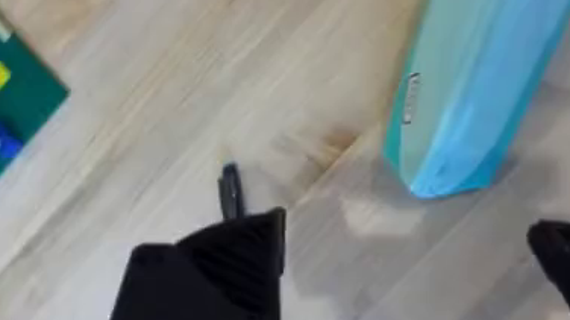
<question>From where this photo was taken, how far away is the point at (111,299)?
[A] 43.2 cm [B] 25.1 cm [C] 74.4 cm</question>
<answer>A</answer>
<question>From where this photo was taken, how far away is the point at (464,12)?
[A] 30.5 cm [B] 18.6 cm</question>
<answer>A</answer>
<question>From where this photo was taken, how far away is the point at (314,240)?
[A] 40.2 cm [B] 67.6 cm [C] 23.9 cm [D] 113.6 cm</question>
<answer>A</answer>
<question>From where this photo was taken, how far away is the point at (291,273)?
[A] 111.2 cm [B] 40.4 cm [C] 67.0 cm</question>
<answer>B</answer>
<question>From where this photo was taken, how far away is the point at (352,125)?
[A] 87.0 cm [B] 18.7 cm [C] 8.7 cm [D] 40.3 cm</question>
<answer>D</answer>
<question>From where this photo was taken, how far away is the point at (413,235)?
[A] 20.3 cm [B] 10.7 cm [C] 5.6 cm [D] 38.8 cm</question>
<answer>D</answer>
